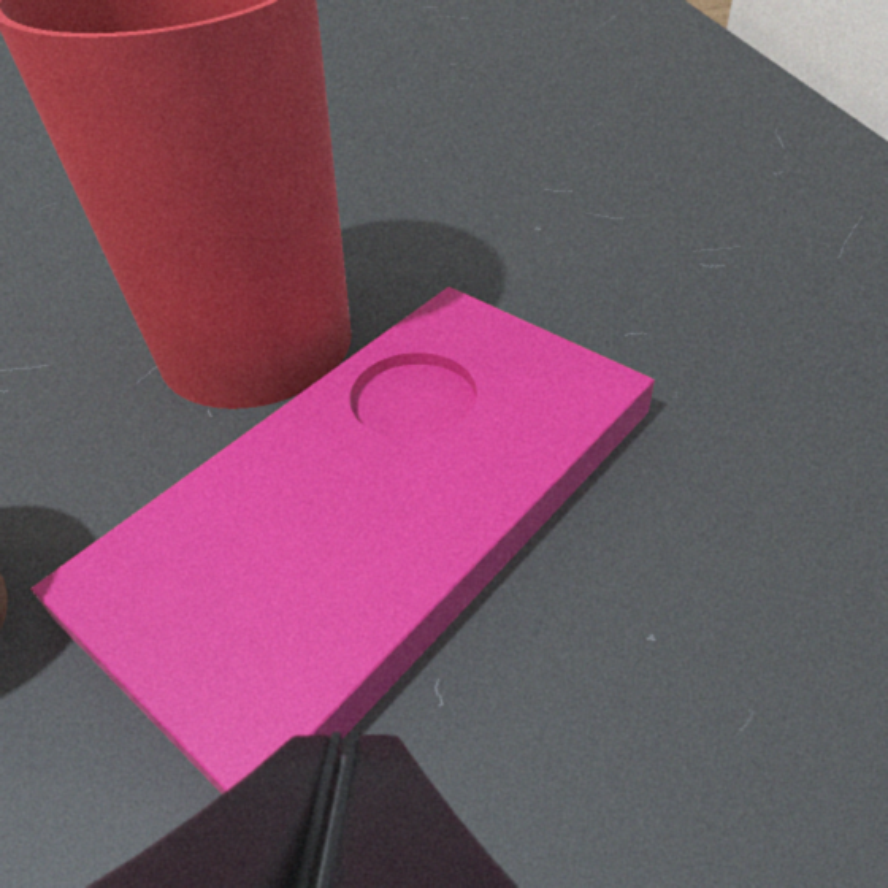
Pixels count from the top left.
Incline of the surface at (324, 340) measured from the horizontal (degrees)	87°
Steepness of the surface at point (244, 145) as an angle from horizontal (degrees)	87°
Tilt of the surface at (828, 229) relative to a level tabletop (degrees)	0°
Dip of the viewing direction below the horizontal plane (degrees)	46°
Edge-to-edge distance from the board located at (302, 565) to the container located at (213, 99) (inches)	0.5in
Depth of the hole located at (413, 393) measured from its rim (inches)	0.2in
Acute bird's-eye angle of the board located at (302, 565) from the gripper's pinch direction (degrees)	49°
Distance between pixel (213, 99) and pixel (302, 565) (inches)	5.3in
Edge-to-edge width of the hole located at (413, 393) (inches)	1.8in
